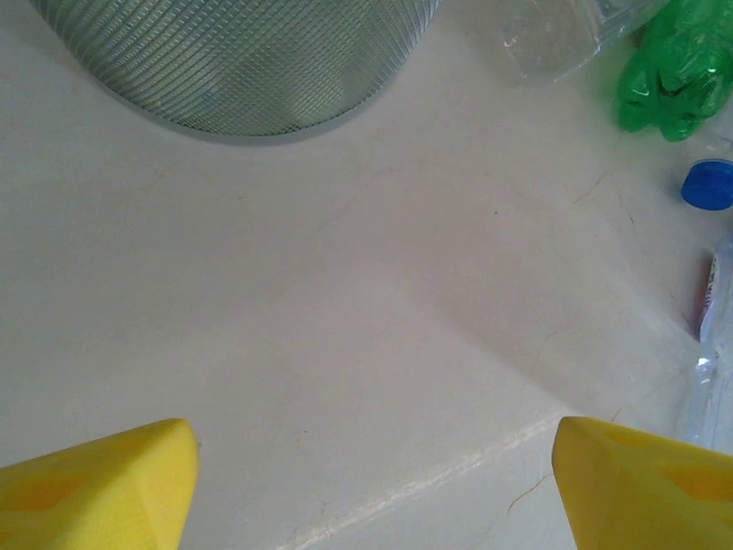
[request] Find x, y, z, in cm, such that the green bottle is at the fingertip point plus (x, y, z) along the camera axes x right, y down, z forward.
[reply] (17.9, -14.7, 16.7)
